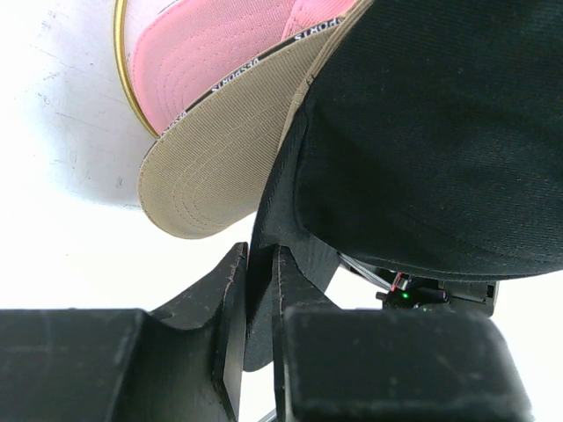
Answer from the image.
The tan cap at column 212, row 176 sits fourteen centimetres from the camera.
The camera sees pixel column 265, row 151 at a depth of thirteen centimetres.
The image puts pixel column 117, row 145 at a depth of twenty-one centimetres.
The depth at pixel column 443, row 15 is eight centimetres.
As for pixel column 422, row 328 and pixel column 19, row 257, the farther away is pixel column 19, row 257.
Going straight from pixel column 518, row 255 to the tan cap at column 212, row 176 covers twelve centimetres.
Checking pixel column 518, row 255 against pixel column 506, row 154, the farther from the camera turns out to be pixel column 518, row 255.
